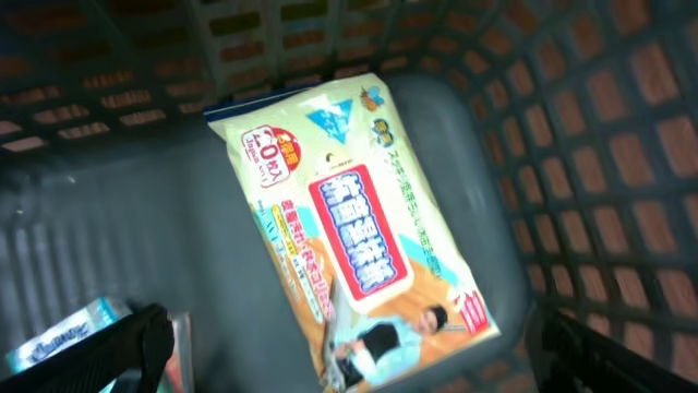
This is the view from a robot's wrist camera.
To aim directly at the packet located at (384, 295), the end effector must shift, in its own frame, down.
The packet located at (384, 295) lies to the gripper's right.
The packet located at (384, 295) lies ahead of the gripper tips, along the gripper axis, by 4.4 in.
